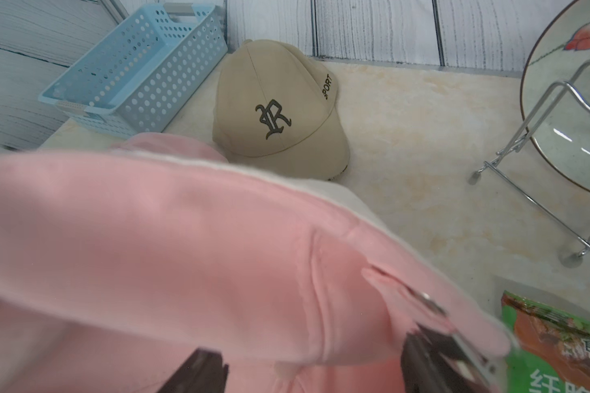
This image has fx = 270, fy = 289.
### Does the green snack packet seen at (576, 368) fail to be farther from the camera than the brim seen at (317, 158)?
Yes

### Pulled directly away from the camera, would the brim seen at (317, 158) lead the way ahead of the green snack packet seen at (576, 368)?
Yes

### If the green snack packet seen at (576, 368) were turned to face the beige cap seen at (276, 123), would it be facing to the left or right in the photo?
Left

### If a line-scan sensor read this frame column by column starting from the left edge, which would it capture first, the brim seen at (317, 158) or the green snack packet seen at (576, 368)?
The brim

